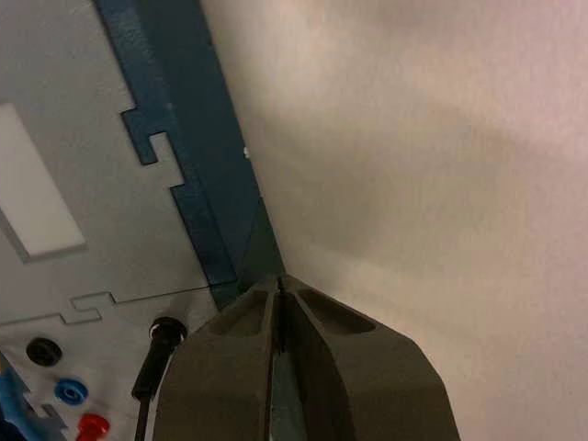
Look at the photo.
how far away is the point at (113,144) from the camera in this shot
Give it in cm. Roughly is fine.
11

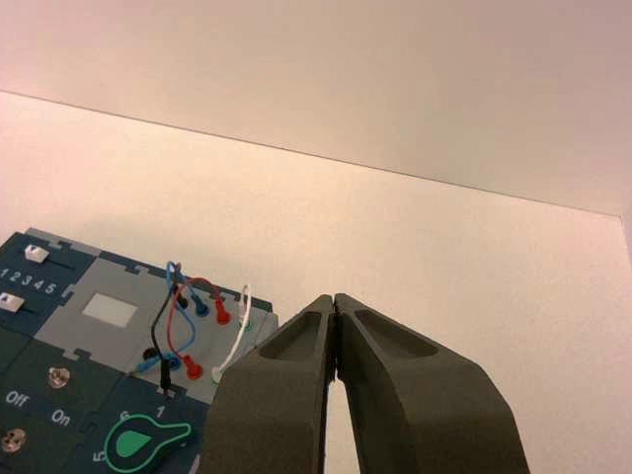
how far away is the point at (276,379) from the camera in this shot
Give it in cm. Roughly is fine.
8

